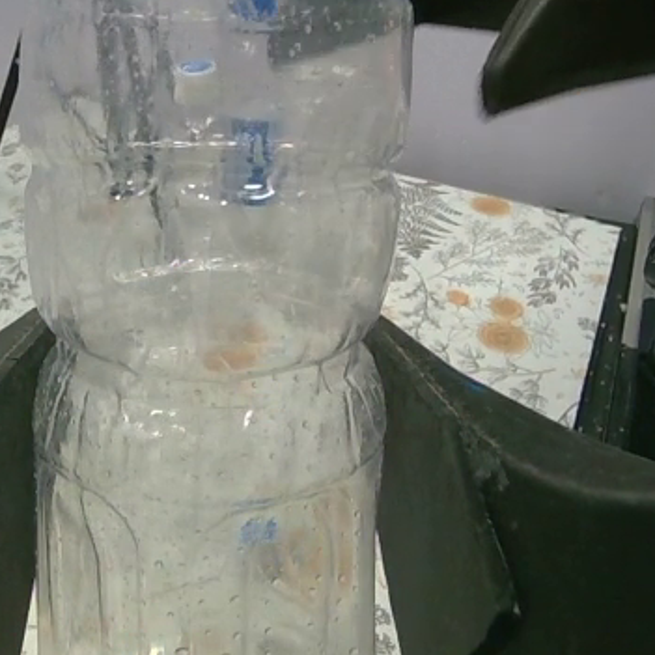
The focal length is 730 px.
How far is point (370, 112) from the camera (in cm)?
9.5
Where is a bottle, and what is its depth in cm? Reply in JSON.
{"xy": [215, 211], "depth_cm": 9.3}
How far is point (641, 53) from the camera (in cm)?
19.0
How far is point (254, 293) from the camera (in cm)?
9.5
